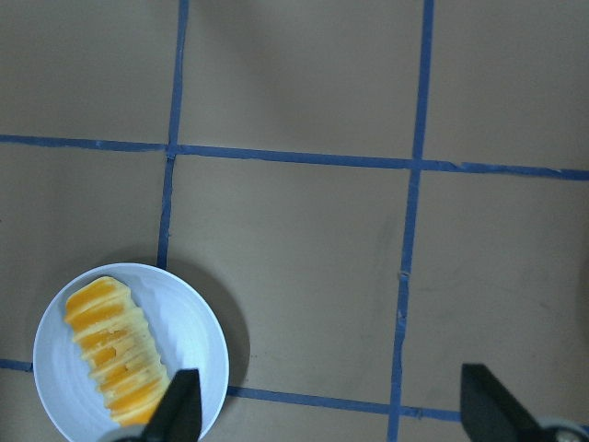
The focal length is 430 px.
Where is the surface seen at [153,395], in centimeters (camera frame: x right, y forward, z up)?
(-13.3, 39.7, -16.2)

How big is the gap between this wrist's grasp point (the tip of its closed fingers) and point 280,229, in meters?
0.271

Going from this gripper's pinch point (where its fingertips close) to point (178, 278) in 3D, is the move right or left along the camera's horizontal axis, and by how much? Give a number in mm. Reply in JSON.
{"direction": "left", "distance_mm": 125}

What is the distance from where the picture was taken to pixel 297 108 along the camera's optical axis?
1.389 ft

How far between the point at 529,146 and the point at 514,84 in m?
0.061

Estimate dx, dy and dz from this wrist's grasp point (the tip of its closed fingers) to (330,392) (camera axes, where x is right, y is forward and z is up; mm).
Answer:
(22, 262, -111)

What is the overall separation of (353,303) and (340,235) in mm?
68

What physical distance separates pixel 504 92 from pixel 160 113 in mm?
337

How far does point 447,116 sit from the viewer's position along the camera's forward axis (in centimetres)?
40.9

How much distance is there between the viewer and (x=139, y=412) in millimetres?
392

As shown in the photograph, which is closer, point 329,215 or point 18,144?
point 329,215

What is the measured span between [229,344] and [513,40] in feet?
1.322

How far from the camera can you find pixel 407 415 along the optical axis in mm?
414

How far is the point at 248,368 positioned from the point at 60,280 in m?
0.220

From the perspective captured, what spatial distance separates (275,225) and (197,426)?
29.2 cm

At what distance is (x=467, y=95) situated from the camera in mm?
407

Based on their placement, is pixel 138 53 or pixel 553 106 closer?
pixel 553 106

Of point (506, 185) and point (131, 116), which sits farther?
point (131, 116)

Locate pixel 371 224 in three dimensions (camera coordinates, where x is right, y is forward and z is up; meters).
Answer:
(0.073, 0.416, -0.003)

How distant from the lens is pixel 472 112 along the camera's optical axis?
40.7 cm

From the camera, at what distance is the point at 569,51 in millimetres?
397

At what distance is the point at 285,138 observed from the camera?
0.425 meters

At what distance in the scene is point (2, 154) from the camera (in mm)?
456

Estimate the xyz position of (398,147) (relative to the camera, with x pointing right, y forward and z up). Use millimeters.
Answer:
(99, 414, 71)

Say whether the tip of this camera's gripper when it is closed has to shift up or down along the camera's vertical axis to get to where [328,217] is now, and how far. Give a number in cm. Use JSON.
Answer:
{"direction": "up", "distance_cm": 6.1}
